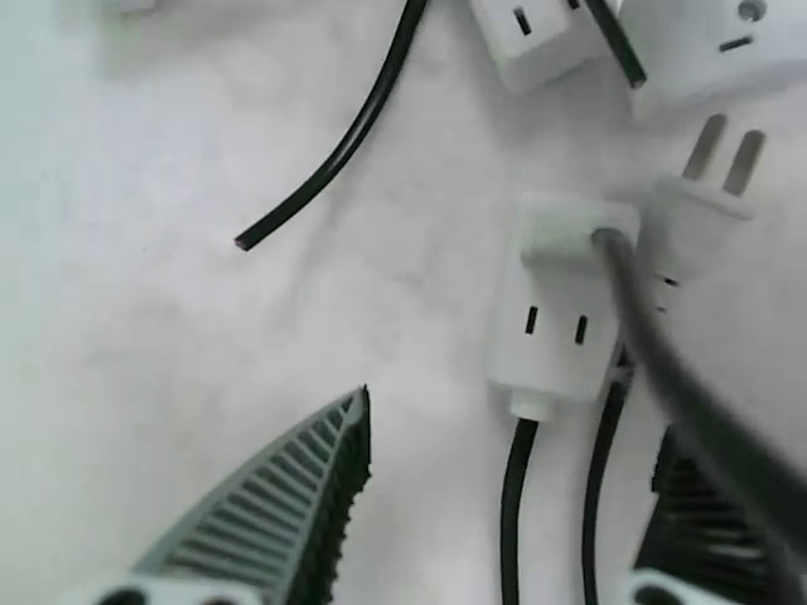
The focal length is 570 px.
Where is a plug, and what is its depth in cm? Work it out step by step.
Position in the image: (552, 327)
Endpoints: (538, 419), (579, 199)
Apparent size = sqrt((579 - 538)^2 + (419 - 199)^2) = 224 px
Physical size ≈ 6.0 cm
Depth = focal length * physical size / apparent size = 570 * 6.0 / 224 = 15.3 cm
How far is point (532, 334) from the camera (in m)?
0.16
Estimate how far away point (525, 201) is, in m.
0.15
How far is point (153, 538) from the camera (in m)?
0.19
